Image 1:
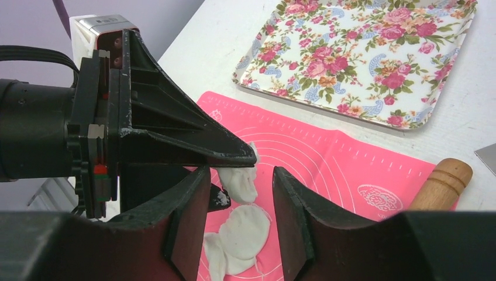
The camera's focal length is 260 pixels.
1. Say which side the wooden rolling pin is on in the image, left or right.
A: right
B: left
A: right
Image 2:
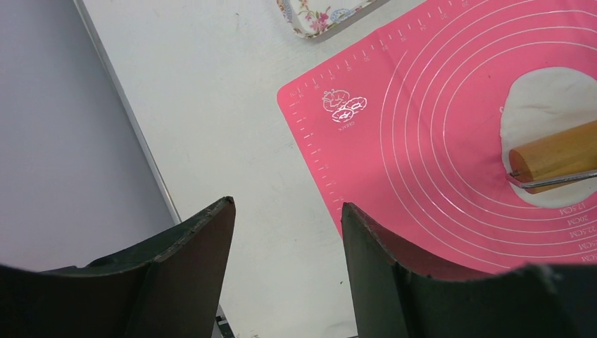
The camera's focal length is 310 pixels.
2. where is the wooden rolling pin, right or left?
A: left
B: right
B: right
